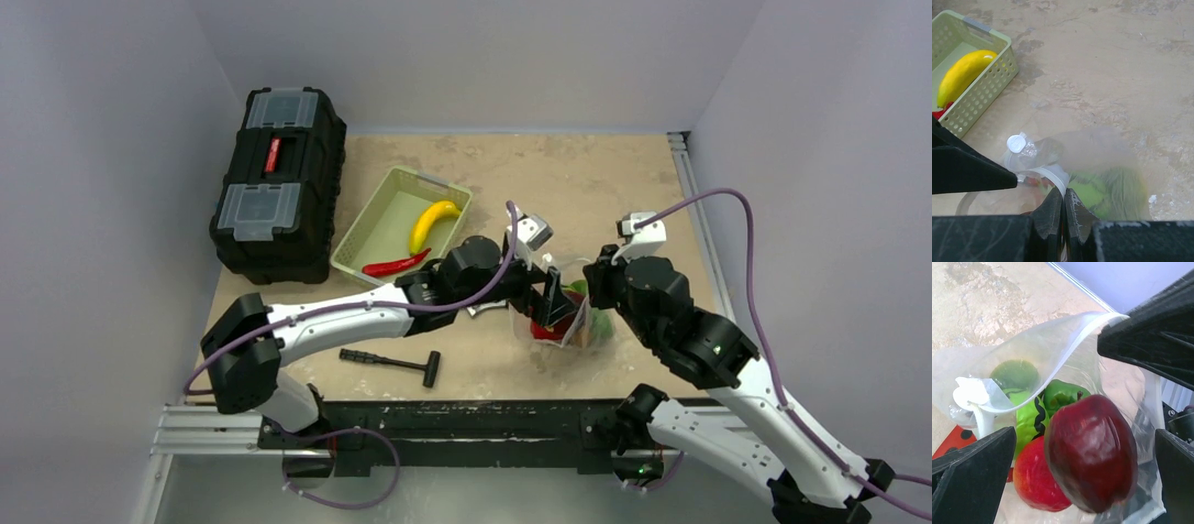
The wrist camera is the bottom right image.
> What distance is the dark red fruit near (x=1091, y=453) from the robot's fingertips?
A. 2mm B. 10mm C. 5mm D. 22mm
D.
